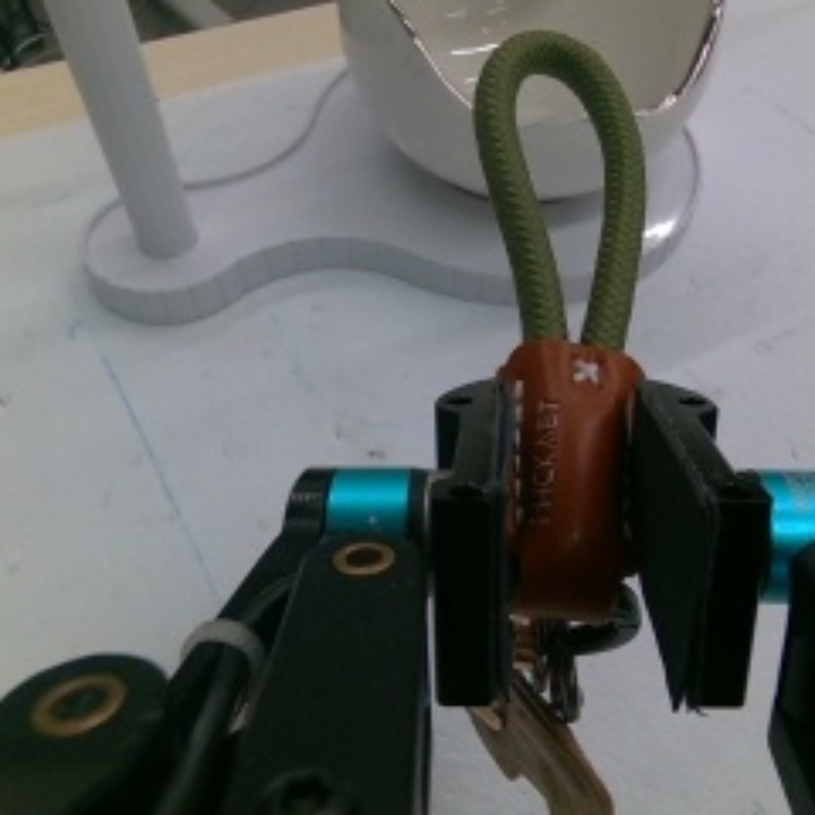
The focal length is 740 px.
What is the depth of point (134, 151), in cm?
22.9
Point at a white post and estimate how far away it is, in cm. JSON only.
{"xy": [96, 32], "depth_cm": 19.7}
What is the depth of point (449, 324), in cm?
27.4
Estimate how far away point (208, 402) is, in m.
0.245
